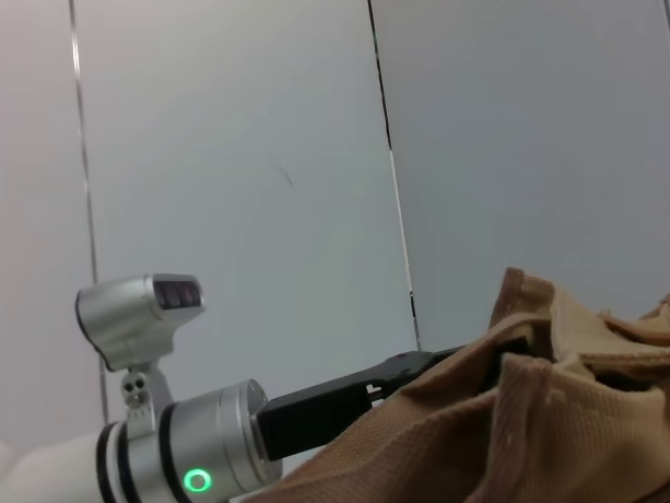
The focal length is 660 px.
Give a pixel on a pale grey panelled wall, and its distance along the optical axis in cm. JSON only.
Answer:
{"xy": [256, 151], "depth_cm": 80.5}

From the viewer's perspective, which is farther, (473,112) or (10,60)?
(473,112)

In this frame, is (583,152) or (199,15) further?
(199,15)

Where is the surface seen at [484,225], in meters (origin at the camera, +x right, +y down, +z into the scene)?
(0.177, -0.030, 0.782)

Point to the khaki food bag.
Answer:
(528, 425)

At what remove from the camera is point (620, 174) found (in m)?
0.64

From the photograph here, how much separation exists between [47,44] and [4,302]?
0.891 ft

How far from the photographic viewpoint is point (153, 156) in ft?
2.42

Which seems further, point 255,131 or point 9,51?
point 255,131

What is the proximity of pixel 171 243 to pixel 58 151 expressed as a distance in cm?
14.7

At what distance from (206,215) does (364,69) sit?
32.0 centimetres

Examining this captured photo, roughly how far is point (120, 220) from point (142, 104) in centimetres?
13.5

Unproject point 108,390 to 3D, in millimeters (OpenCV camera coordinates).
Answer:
(-228, 141, 675)

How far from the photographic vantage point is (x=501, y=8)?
0.76m

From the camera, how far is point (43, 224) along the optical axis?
0.67m

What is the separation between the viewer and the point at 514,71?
2.444ft

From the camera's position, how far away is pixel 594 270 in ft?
2.19

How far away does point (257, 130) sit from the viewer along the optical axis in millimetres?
810

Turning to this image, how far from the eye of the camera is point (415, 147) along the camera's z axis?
0.87 m
